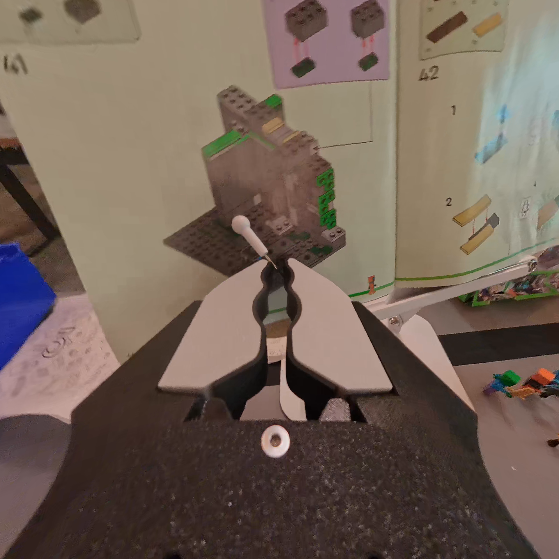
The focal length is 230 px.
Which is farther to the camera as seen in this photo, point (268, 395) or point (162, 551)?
point (268, 395)

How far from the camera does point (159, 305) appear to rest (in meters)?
0.14

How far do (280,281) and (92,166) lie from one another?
112 millimetres

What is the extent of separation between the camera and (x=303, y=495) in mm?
42

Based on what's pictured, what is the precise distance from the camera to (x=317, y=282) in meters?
0.11

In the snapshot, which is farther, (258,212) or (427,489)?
(258,212)

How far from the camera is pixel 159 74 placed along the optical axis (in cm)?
11.0

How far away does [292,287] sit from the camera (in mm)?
102

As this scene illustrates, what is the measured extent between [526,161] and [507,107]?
0.153ft

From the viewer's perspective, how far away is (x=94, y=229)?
121 millimetres

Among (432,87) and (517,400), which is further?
(517,400)

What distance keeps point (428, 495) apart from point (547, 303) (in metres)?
0.56

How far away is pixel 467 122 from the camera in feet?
0.50

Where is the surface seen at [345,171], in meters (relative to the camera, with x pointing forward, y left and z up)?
(0.140, -0.040, 0.065)

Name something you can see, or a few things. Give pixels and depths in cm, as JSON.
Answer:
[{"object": "blue bin", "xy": [18, 296], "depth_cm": 32.7}, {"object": "table", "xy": [514, 484], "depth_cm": 22.9}, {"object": "open instruction booklet", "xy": [121, 151], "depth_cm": 11.5}]

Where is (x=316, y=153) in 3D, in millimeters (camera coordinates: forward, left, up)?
(133, -21, 72)

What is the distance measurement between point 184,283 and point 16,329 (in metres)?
0.36

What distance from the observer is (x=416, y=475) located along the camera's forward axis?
45 millimetres
